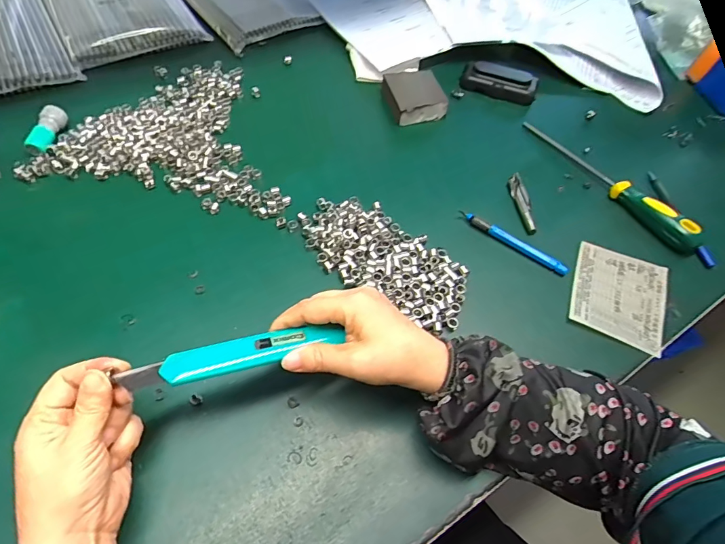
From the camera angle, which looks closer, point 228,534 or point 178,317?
point 228,534

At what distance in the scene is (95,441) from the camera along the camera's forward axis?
256mm

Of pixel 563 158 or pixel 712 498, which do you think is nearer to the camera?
pixel 712 498

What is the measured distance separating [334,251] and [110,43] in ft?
1.537

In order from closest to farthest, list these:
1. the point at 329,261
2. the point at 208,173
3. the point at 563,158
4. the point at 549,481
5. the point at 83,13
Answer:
1. the point at 549,481
2. the point at 329,261
3. the point at 208,173
4. the point at 563,158
5. the point at 83,13

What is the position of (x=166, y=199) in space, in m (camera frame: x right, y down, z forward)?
(-0.212, -0.079, 0.454)

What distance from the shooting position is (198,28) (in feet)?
2.068

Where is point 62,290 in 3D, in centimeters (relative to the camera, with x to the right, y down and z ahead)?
(-27.3, 1.7, 38.2)

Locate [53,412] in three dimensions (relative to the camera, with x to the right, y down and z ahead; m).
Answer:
(-0.192, 0.087, 0.262)

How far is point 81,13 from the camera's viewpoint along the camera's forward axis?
0.618 metres

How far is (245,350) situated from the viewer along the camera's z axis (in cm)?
29.5

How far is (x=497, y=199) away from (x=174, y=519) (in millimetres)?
460

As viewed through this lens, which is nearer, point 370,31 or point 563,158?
point 563,158

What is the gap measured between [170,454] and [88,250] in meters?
0.216

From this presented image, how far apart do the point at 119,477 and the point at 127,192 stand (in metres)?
0.299

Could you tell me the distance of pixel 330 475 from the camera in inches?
12.66

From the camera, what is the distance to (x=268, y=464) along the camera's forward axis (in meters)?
0.323

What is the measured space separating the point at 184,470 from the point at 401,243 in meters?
0.279

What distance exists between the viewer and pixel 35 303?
37.4 cm

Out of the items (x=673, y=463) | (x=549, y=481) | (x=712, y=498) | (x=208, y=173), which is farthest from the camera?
(x=208, y=173)

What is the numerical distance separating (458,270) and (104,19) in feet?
2.077

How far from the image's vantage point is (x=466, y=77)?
60.5 centimetres

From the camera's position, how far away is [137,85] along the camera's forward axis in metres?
0.557
